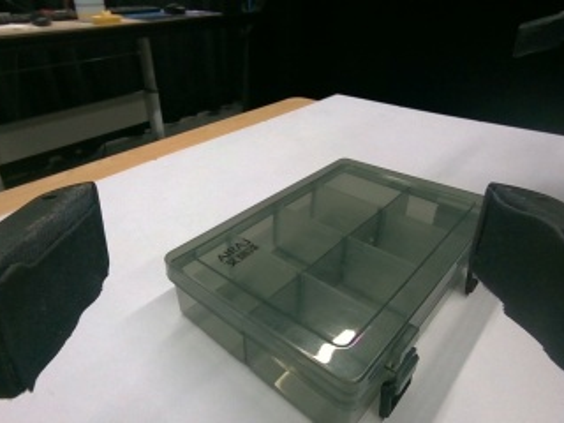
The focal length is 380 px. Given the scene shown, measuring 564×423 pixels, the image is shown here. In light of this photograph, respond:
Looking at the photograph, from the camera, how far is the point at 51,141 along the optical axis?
5.135ft

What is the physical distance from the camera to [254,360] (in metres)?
0.205

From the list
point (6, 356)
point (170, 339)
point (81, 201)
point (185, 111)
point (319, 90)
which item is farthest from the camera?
point (185, 111)

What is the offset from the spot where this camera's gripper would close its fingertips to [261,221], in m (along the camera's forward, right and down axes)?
(0.172, -0.020, 0.005)

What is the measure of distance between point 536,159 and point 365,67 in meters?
0.687

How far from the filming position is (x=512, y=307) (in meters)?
0.084

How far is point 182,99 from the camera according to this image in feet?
6.402

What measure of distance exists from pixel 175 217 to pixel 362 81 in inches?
34.85

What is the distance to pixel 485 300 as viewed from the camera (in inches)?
10.46

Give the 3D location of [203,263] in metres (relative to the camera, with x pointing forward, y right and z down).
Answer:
(0.228, -0.047, 0.031)

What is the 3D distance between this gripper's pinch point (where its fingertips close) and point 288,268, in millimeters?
117

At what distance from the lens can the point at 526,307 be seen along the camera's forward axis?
0.080 m

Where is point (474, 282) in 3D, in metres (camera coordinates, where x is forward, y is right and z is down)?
(0.268, 0.132, 0.049)

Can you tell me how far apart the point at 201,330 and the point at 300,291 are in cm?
6.8

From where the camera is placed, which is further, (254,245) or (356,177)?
(356,177)

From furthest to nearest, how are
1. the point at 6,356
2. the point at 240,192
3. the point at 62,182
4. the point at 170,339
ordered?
the point at 62,182 → the point at 240,192 → the point at 170,339 → the point at 6,356

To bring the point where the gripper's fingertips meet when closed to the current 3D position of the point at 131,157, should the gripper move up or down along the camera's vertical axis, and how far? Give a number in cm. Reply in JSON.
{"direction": "up", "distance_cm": 7.6}

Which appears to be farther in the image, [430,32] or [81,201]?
[430,32]

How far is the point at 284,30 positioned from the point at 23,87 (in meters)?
1.066

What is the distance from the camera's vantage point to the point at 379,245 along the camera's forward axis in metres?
0.295

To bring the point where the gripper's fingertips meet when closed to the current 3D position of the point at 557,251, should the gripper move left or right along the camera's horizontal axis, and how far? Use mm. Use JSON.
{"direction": "right", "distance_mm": 46}

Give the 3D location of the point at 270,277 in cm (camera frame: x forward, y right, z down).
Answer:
(21.8, -0.7, 3.8)

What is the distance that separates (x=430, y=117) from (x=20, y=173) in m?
1.741

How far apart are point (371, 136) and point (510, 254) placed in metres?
0.473

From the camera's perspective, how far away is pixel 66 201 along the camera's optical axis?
0.251ft

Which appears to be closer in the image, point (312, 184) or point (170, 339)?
point (170, 339)

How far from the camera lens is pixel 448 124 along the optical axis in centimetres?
57.9
